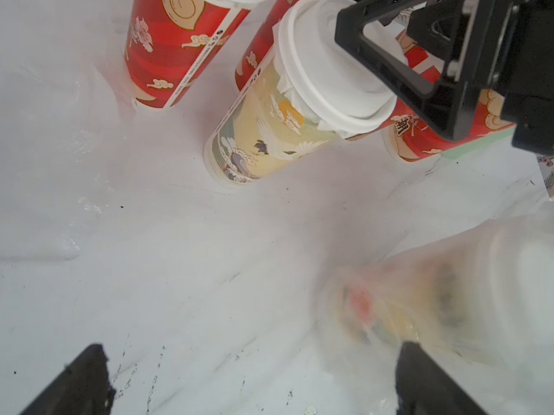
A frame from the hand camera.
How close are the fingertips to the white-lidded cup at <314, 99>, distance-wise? The fingertips are 135 millimetres from the white-lidded cup at <314, 99>.
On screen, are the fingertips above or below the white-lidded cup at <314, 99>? In the shot, the fingertips are below the white-lidded cup at <314, 99>.
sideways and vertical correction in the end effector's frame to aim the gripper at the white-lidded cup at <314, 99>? The in-plane displacement from the gripper axis to the white-lidded cup at <314, 99> amounts to 33 millimetres to the right and 27 millimetres up.
